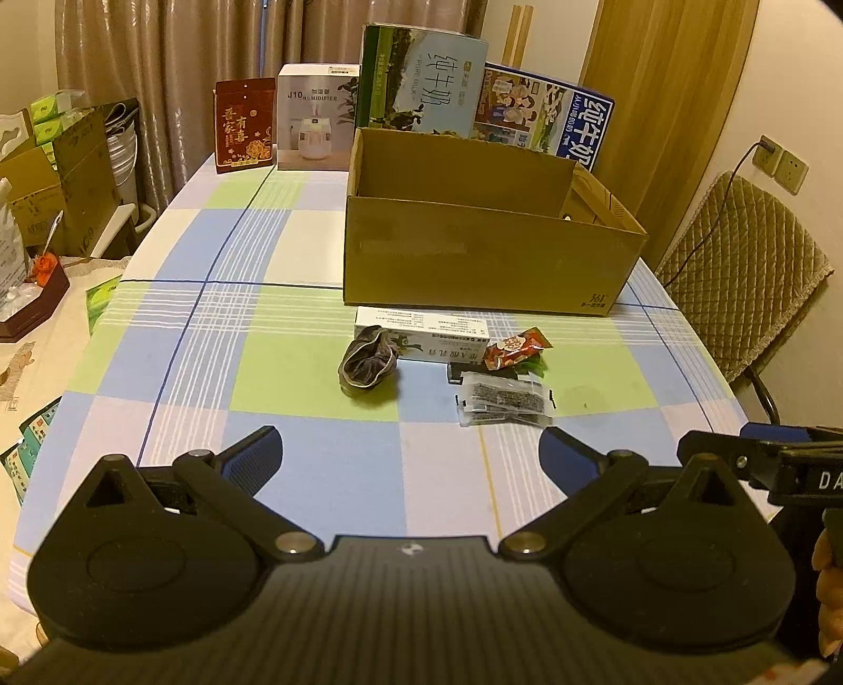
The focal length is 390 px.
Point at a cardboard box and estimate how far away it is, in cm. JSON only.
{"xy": [452, 222], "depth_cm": 35.8}
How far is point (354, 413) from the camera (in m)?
0.331
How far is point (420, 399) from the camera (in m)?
0.352
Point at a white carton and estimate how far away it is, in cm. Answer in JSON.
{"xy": [422, 336], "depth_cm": 36.4}
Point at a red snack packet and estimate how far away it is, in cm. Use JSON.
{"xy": [528, 343], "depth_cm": 38.1}
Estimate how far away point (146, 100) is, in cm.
109.7
